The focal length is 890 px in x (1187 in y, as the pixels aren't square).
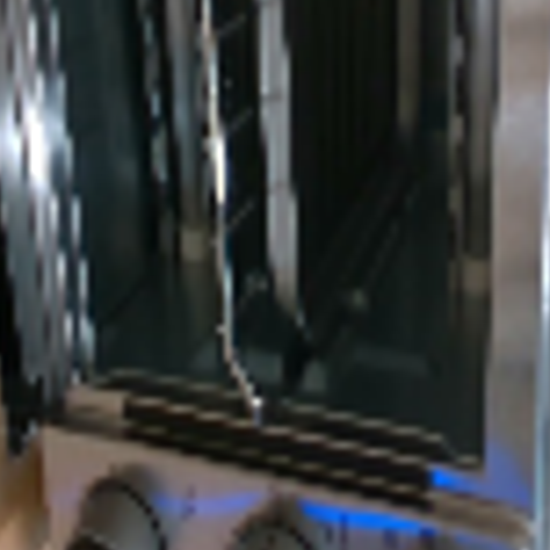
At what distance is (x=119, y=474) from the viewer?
346mm

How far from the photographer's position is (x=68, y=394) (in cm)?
35.9

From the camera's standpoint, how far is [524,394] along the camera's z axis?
0.28 meters

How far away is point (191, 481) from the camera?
0.33 m

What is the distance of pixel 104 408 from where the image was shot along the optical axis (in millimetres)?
354

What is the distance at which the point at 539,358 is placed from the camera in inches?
10.74

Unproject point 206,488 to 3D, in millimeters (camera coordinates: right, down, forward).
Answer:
(-25, 59, 329)

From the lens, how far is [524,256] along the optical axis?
0.27 meters

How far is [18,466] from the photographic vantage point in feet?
1.24

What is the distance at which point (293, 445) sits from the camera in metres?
0.32
